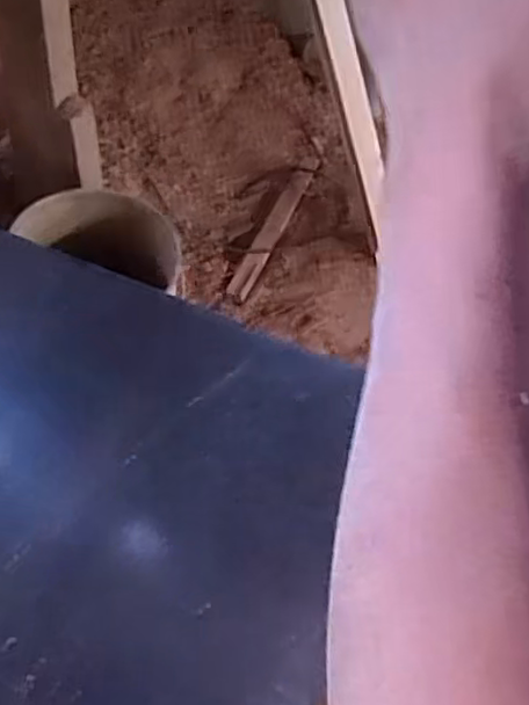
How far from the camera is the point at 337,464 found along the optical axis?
0.621m

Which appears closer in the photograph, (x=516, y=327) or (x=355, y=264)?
(x=516, y=327)

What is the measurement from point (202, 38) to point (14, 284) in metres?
1.329

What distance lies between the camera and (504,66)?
0.234 meters

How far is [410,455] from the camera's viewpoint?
22.6 centimetres

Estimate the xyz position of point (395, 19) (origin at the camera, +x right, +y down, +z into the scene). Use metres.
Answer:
(0.044, -0.113, 0.254)

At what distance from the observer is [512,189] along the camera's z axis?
23.4cm

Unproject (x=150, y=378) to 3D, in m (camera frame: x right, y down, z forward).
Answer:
(-0.097, 0.020, 0.648)

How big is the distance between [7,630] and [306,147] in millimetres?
1609

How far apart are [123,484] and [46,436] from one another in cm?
7.3

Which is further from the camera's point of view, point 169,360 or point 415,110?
point 169,360

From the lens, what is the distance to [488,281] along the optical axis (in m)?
0.228

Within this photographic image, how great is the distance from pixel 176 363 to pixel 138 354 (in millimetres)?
34

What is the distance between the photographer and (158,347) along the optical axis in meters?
0.667

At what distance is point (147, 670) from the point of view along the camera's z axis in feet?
1.750

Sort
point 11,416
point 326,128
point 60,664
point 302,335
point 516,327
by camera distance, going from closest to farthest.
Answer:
1. point 516,327
2. point 60,664
3. point 11,416
4. point 302,335
5. point 326,128

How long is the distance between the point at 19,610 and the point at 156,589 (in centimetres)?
9.4

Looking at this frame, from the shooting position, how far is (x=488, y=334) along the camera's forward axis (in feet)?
0.744

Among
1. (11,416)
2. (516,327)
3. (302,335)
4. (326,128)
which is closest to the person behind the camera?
(516,327)

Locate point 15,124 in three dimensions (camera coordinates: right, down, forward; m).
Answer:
(-0.526, -0.483, 1.537)

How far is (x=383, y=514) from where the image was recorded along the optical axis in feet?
0.746

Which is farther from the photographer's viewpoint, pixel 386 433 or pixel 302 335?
pixel 302 335
